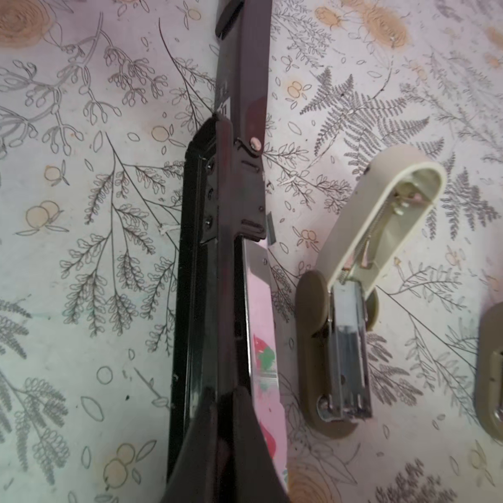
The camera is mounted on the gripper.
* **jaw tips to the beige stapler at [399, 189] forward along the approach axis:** 33 mm
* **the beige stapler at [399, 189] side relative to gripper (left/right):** right
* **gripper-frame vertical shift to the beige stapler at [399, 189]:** up: 59 mm
